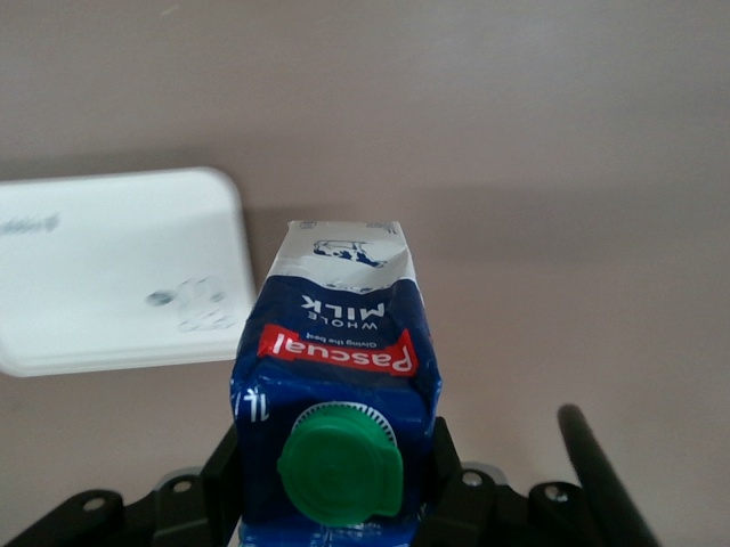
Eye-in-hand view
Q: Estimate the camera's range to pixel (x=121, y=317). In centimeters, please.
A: 49.2
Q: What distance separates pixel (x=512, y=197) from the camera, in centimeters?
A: 46.8
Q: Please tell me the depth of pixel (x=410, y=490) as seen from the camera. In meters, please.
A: 0.122
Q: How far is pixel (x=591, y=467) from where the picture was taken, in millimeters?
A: 253
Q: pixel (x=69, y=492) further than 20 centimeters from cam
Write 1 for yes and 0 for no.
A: 1
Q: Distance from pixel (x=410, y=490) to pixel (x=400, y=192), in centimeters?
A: 36.9
